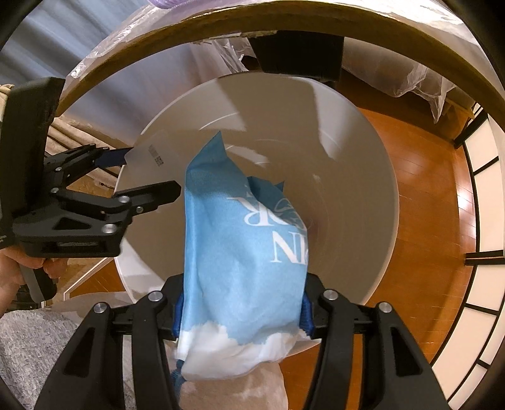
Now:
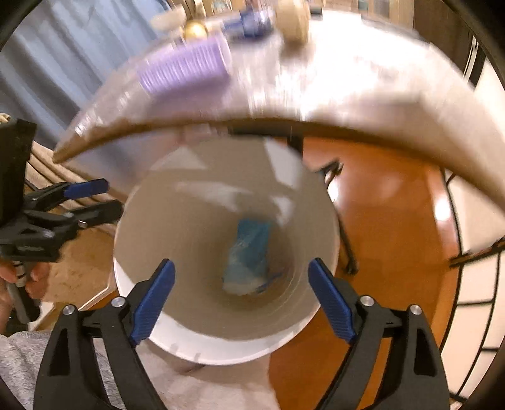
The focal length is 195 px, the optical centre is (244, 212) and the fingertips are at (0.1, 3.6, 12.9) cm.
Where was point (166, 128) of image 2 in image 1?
[174, 39]
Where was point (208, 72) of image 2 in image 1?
out of view
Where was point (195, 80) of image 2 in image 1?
out of view
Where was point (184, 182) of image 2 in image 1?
[204, 130]
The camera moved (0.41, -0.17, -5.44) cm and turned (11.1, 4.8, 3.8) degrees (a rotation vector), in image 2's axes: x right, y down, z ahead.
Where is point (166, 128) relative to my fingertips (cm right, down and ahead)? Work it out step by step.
Same point in image 1: (174, 39)
Lens distortion: too large to triangulate
Depth ≈ 13.1 cm
Right of the camera ≈ -5.9 cm
Down from the camera ≈ -6.4 cm
Offset = (right, down, depth) - fingertips = (-5.9, -6.4, 13.1) - (0.1, 3.6, 12.9) = (-6.0, -10.0, 0.2) cm
Would the fingertips close on that exact spot? no
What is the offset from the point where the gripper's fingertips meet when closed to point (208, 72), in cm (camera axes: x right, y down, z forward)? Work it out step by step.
Same point in image 1: out of view, so can't triangulate
Depth ≈ 11.9 cm
Right of the camera ≈ -2.7 cm
Down from the camera ≈ -10.6 cm
Offset = (right, down, depth) - fingertips = (-2.7, -10.6, 11.9) - (0.1, 3.6, 12.9) = (-2.8, -14.2, -1.0) cm
Would the fingertips close on that exact spot? no
